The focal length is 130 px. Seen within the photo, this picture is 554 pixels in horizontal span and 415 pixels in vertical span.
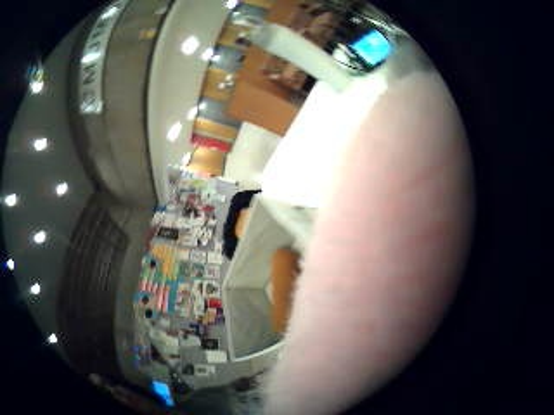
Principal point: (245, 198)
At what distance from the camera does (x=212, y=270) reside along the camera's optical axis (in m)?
2.222

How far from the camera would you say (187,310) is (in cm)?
154.8

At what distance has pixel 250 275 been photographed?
362mm

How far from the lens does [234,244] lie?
92.3cm

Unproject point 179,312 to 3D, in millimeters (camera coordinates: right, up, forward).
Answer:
(-1005, -1720, 1478)

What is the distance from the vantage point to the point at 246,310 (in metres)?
0.318

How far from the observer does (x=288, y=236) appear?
0.317 metres

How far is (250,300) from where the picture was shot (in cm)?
35.6

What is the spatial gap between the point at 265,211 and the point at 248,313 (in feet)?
1.007

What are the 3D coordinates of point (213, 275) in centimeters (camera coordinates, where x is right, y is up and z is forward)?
(-57.4, -139.0, 215.4)

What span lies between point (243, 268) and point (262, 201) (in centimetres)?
20.5

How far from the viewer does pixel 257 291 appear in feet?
1.298

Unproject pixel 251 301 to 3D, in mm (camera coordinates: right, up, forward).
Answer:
(18, -323, 351)

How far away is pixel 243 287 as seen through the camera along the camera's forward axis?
39.5 cm
